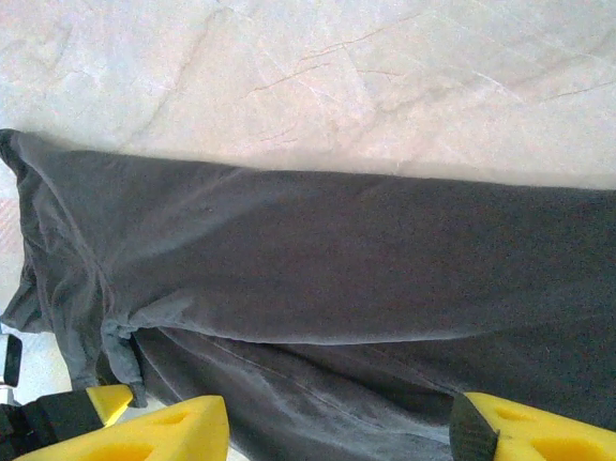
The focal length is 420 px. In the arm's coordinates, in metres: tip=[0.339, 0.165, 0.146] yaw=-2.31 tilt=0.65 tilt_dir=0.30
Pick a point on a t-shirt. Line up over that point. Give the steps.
T-shirt: pixel (370, 277)
Spot straight below the gripper: (490, 295)
Gap right in the image ≈ -0.066 m
Gap up in the image ≈ 0.002 m
Image right, in the arm's axes = (cos(yaw), sin(yaw)) = (cos(-2.31), sin(-2.31)) = (-0.674, -0.739)
Image up, in the arm's axes = (-sin(yaw), cos(yaw)) = (0.739, -0.674)
Move = gap right × image right + gap up × image up = -0.066 × (-0.674, -0.739) + 0.002 × (0.739, -0.674) = (0.046, 0.047) m
New position = tip + move = (0.339, 0.165) + (0.046, 0.047) = (0.385, 0.212) m
Length of the move = √(0.046² + 0.047²) = 0.066 m
Already lined up (within 0.02 m)? 0.066 ≥ 0.02, so no
